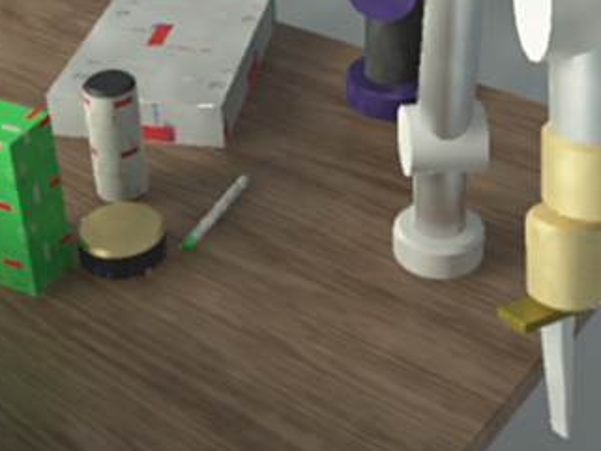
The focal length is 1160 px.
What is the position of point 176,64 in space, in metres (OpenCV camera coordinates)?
(-0.141, -0.183, 1.311)

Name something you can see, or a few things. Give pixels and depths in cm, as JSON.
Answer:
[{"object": "box", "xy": [2, 191], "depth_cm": 101.1}, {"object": "pen", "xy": [214, 214], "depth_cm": 115.4}, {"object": "can", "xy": [115, 135], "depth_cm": 113.2}]

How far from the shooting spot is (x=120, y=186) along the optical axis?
116.8 centimetres

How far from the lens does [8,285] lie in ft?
3.56

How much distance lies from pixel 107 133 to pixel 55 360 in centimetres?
24.0

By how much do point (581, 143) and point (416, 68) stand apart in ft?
2.41

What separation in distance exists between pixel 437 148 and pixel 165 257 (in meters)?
0.28

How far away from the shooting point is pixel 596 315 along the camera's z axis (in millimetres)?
2061

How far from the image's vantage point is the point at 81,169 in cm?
124.0

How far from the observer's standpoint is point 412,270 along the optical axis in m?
1.08

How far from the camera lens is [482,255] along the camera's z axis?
109.4cm

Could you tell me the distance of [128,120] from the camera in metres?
1.13

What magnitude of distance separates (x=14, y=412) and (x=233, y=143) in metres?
0.43

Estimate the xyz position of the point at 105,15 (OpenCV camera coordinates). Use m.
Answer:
(-0.242, -0.260, 1.417)

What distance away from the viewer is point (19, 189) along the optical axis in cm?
100.5
